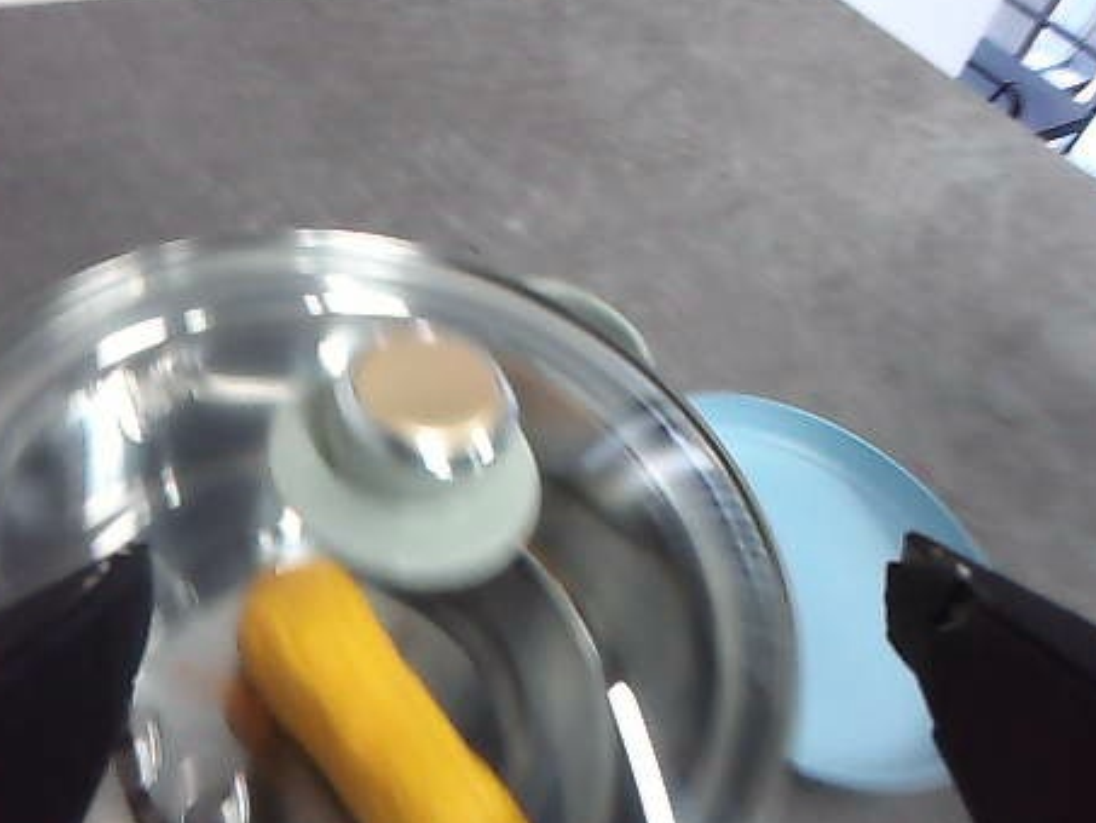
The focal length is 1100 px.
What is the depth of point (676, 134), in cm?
79.6
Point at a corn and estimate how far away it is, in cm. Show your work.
Position in the image: (385, 741)
Endpoints: (337, 798), (448, 717)
Size in pixels = √((448 - 337)² + (798 - 717)²) = 137 px
Real size ≈ 3.9 cm
Depth = focal length × real size / size in pixels = 1100 × 3.9 / 137 = 31.3 cm
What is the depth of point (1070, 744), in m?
0.098
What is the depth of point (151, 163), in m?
0.610
